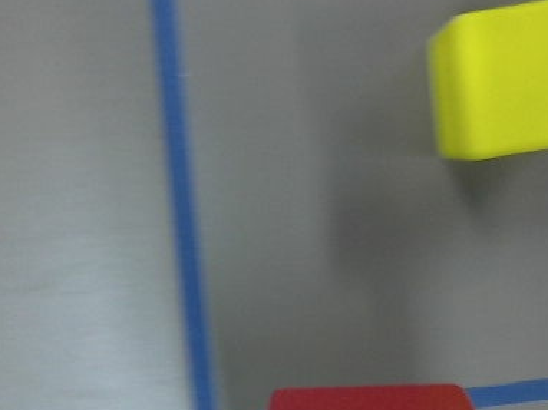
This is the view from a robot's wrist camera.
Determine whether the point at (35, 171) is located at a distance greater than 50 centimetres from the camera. No
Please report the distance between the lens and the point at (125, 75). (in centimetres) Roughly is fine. 28 centimetres
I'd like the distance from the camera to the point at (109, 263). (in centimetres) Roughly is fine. 29 centimetres
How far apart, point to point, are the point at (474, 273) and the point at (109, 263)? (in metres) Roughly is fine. 0.16 metres
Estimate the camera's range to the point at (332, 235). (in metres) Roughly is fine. 0.28 metres
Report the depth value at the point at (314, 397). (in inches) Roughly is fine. 6 inches
